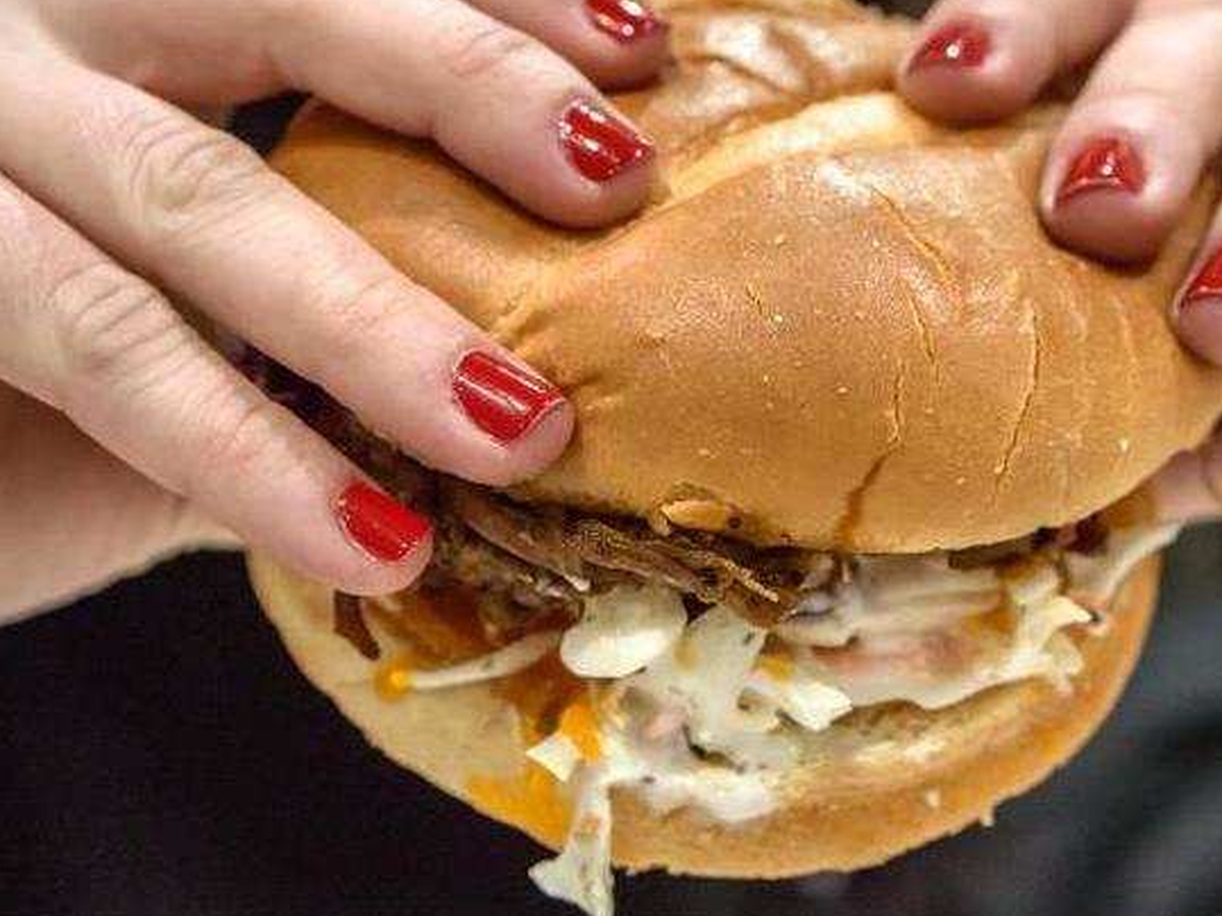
the large sandwich at x=762, y=468 aperture needed: 114 millimetres
lens-to-large sandwich at x=762, y=468 distance: 293 millimetres
the top bun at x=803, y=291 measured length: 107 millimetres
camera range to the top bun at x=803, y=291: 292 millimetres
